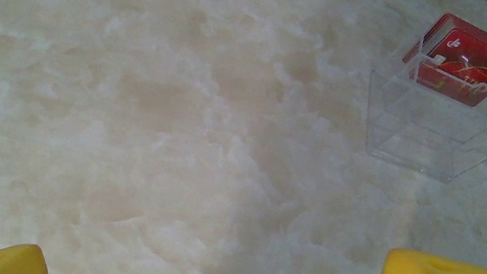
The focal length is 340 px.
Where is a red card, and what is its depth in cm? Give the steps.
Position in the image: (457, 70)
Endpoints: (444, 94), (475, 27)
Size in the image = sqrt((475 - 444)^2 + (94 - 27)^2) = 74 px
True size: about 6.4 cm
Depth = focal length * true size / size in the image = 340 * 6.4 / 74 = 29.4 cm
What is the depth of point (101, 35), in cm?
27.5
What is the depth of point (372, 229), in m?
0.305
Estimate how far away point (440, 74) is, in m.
0.321
